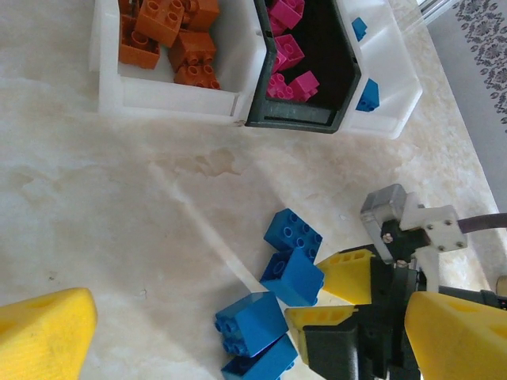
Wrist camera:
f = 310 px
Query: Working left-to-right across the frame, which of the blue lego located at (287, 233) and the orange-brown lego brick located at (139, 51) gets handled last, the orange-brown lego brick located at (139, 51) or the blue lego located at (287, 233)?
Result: The blue lego
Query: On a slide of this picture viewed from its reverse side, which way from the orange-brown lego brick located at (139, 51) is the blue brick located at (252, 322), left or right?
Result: Left
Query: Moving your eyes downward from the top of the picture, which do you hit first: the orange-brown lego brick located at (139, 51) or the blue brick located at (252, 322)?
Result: The orange-brown lego brick
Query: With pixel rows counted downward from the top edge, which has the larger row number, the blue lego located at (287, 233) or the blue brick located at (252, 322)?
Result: The blue brick
